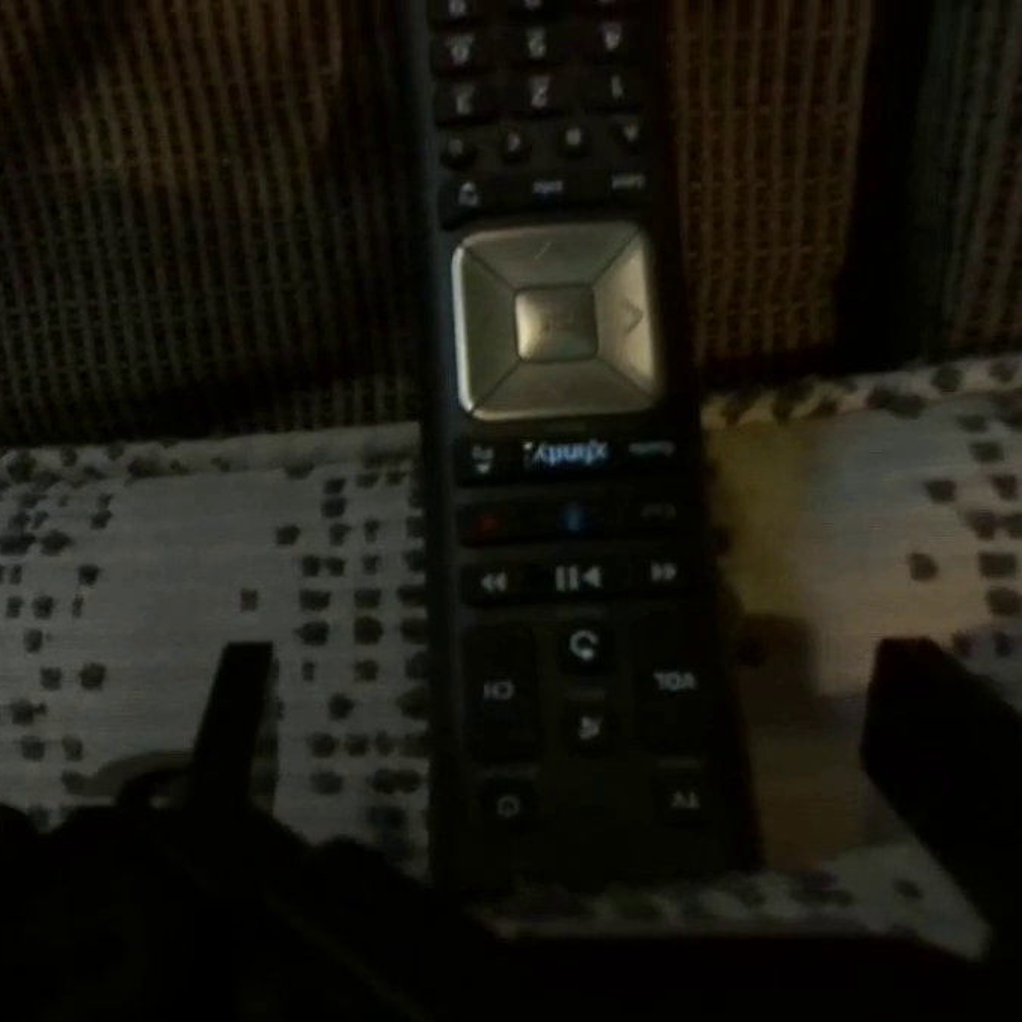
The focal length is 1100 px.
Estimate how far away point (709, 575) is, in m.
0.17
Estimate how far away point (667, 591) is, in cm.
16.7
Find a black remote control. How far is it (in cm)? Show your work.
Pixel: (587, 751)
Opposite edges: (428, 448), (700, 432)
Size in pixels = sqrt((700 - 428)^2 + (448 - 432)^2) = 272 px
Real size ≈ 4.3 cm
Depth = focal length * real size / size in pixels = 1100 * 4.3 / 272 = 17.4 cm
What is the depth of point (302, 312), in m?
0.24
